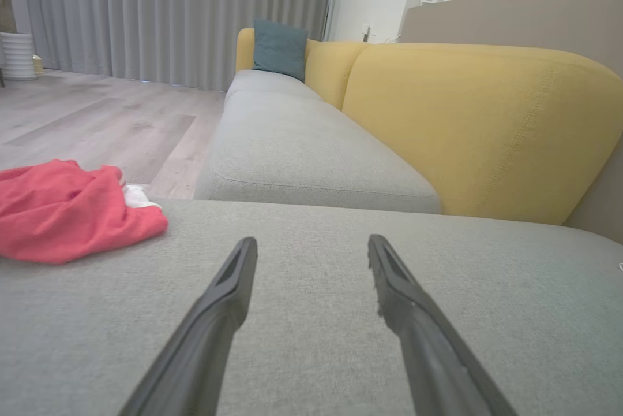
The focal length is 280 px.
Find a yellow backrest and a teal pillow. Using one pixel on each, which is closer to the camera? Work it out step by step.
Yellow backrest: at (499, 116), depth ≈ 58.7 cm
Teal pillow: at (278, 38), depth ≈ 235.7 cm
Depths: 58.7 < 235.7
Answer: yellow backrest
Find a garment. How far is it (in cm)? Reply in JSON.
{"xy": [42, 212], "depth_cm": 23.8}
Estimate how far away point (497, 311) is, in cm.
26.8
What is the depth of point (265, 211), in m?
0.387
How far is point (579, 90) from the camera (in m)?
0.520
